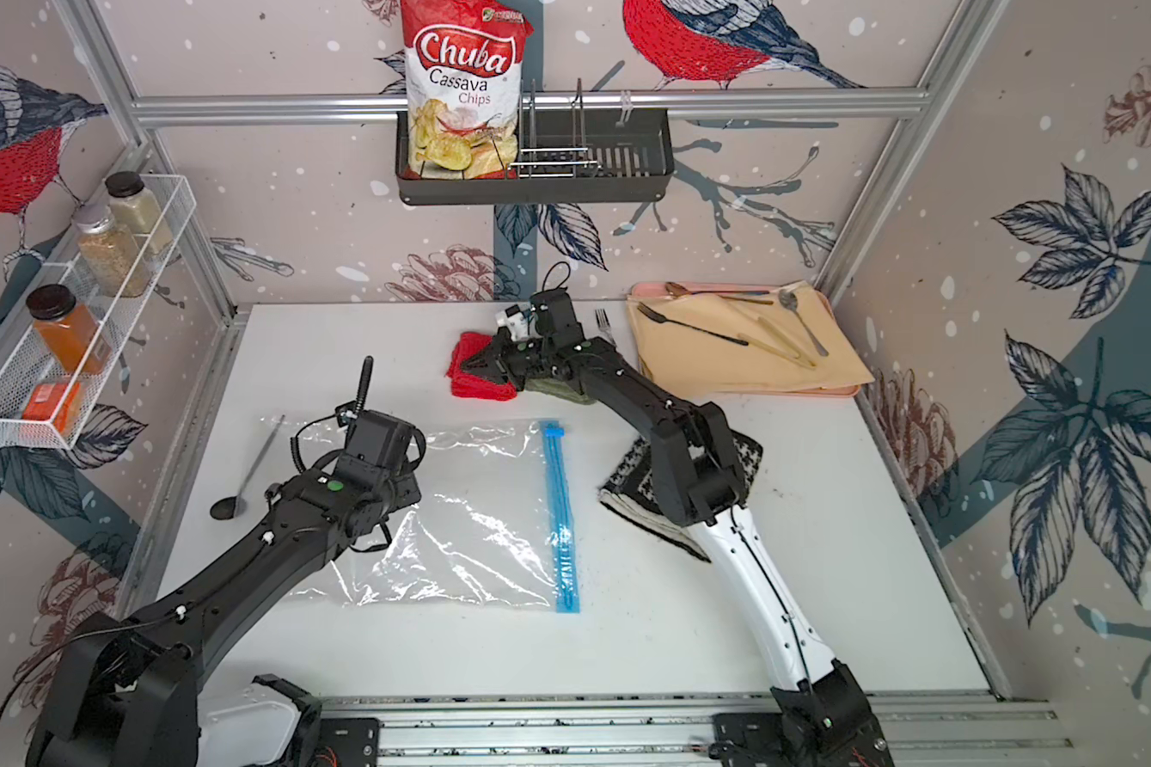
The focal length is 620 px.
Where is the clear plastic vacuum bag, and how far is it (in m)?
(488, 527), 0.877 m
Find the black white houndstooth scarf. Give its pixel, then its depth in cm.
(631, 487), 92.9 cm
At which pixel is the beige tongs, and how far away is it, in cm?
(799, 354), 114.5 cm
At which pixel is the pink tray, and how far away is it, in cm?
(664, 288), 125.3 cm
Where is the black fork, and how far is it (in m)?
(652, 313), 1.222 m
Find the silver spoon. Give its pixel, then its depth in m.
(787, 298), 1.228 m
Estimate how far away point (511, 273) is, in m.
1.249
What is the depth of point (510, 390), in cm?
106.6
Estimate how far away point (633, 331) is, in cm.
117.6
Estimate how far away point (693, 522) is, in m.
0.727
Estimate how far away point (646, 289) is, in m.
1.256
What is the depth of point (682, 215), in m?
1.165
